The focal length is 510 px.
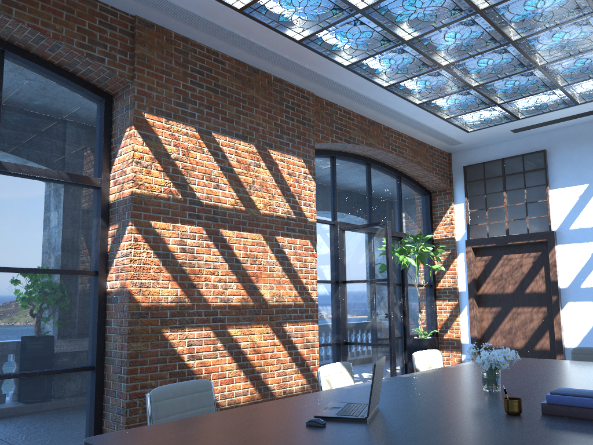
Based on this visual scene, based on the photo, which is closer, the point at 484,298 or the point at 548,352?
the point at 548,352

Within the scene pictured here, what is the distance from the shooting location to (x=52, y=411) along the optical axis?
4.25m

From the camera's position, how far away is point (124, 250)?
4444mm

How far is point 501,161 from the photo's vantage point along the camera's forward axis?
832 cm

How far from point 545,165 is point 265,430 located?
7.07 meters

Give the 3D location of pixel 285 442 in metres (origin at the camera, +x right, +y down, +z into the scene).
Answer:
(-0.05, 0.83, 2.13)

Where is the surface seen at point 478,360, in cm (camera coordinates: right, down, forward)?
(117, 76, 329)

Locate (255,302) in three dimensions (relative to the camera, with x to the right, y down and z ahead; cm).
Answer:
(-43, 62, 535)

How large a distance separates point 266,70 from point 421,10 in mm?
1851

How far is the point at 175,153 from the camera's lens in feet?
15.8

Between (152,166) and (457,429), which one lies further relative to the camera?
(152,166)

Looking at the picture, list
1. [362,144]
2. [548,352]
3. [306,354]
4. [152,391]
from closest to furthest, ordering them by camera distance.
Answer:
[152,391] → [306,354] → [362,144] → [548,352]

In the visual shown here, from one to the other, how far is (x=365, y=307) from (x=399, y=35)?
3418mm

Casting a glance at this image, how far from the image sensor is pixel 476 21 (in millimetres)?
4851

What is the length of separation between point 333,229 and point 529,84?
9.99 feet

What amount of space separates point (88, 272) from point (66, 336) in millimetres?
575

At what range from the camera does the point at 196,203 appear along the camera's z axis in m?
4.92

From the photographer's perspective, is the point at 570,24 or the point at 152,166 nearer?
the point at 152,166

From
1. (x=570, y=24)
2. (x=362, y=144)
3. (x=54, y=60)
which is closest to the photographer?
(x=54, y=60)

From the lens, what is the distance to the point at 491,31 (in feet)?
16.5

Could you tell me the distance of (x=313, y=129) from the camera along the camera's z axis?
20.7 feet

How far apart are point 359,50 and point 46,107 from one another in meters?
3.09

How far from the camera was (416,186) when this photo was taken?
8.84m
